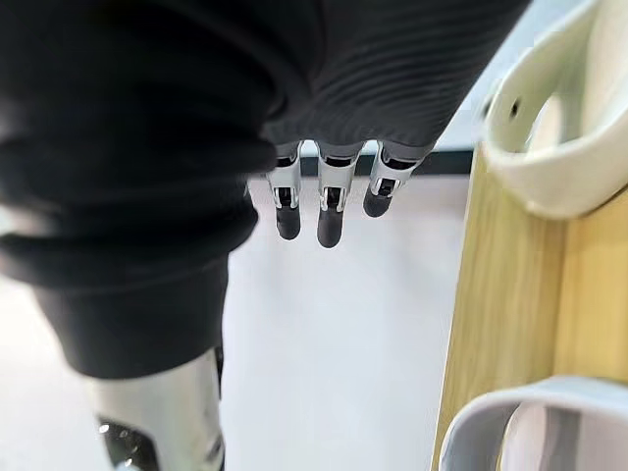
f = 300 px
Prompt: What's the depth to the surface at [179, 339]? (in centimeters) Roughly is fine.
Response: 5 cm

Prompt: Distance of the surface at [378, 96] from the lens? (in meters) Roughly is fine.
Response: 0.06 m

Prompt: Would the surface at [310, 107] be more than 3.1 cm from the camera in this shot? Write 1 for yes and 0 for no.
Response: 1

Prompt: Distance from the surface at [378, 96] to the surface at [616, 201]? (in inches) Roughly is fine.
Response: 7 in

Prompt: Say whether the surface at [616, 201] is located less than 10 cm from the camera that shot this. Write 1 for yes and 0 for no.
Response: 0

